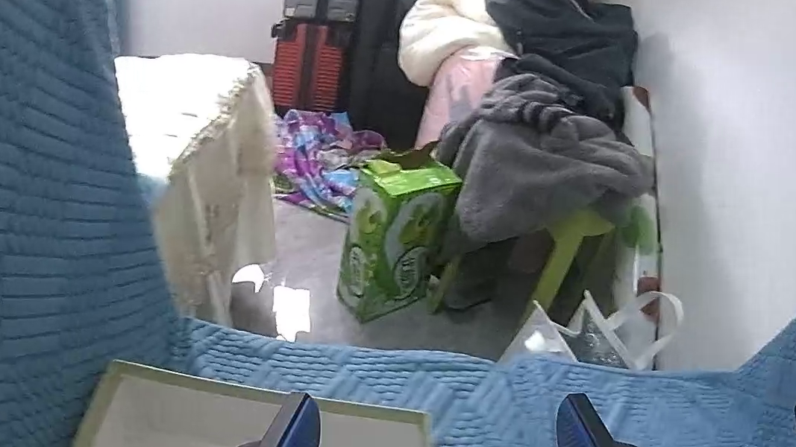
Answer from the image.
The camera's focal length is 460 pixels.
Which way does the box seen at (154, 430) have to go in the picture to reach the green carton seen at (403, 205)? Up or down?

up

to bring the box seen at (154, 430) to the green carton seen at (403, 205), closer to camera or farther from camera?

farther

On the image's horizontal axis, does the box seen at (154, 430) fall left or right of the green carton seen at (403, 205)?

left

